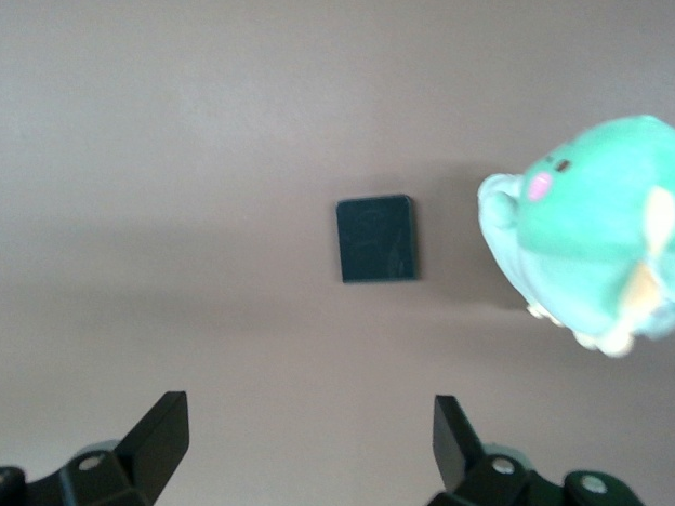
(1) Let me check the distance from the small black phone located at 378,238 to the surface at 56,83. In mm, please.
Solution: 388mm
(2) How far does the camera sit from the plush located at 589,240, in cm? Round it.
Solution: 22cm
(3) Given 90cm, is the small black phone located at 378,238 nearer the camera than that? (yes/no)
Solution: Yes
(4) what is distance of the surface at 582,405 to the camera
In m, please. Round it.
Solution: 0.40m
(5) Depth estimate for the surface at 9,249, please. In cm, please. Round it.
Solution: 51cm
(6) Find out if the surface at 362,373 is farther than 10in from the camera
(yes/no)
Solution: Yes
